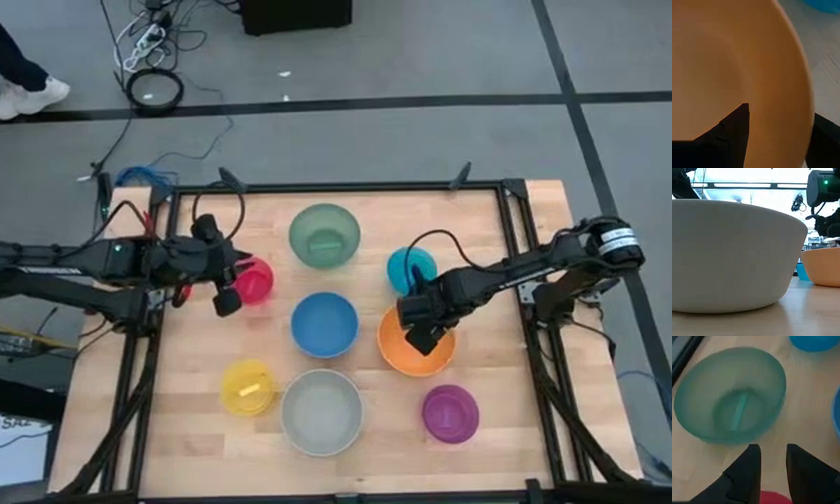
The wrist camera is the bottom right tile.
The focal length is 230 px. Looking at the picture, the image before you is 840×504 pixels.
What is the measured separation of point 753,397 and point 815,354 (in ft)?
0.478

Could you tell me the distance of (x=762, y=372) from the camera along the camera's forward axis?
38.1cm

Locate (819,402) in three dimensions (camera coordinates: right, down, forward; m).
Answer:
(0.103, -0.028, 0.374)

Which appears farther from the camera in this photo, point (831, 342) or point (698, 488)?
point (831, 342)

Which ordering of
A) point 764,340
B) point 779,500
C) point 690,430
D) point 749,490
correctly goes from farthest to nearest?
point 764,340, point 690,430, point 779,500, point 749,490

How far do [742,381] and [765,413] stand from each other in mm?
79

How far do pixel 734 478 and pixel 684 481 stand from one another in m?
0.307

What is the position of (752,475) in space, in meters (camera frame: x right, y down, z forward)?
(-0.001, 0.018, 0.074)

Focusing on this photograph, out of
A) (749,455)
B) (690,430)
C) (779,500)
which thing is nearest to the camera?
(749,455)

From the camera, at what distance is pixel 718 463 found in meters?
0.355

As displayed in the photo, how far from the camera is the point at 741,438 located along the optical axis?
0.328 metres

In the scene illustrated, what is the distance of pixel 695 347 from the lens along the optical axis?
507mm

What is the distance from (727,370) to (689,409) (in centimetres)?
10.0

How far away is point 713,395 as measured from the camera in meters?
0.407

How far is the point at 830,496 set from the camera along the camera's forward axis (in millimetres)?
62

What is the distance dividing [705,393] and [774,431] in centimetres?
13.5

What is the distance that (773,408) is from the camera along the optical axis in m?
0.361

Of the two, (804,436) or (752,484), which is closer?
(752,484)

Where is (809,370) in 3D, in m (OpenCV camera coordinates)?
(0.095, -0.089, 0.413)

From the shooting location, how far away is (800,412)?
1.221 feet

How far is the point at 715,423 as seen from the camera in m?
0.390

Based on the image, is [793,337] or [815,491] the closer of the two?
[815,491]
